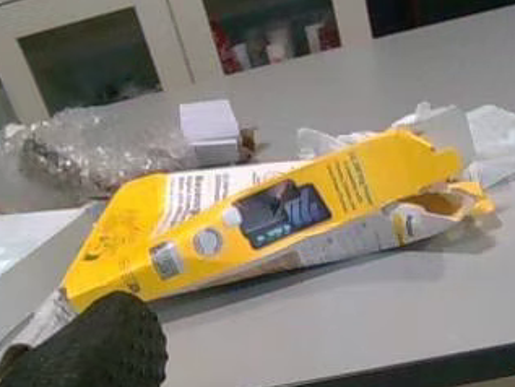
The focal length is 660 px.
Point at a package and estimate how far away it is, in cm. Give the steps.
Location: (174, 233)
Endpoints: (78, 254), (457, 173)
Size in the image = sqrt((457 - 78)^2 + (254 - 173)^2) = 388 px
True size ≈ 20.6 cm
Distance from the camera = focal length * true size / size in the image = 660 * 20.6 / 388 = 35.0 cm
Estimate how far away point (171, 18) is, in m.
1.252
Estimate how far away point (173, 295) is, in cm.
32.4
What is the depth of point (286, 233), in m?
0.322
